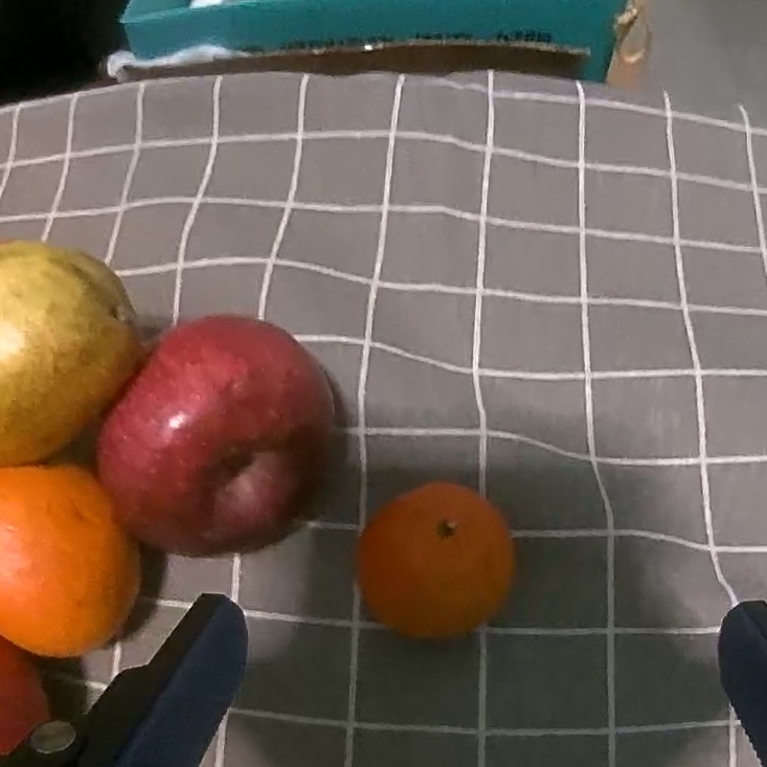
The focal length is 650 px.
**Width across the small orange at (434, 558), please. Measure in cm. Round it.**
Around 4 cm

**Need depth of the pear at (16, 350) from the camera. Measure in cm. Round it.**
Around 12 cm

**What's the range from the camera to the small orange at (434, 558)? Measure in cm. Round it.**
Around 17 cm

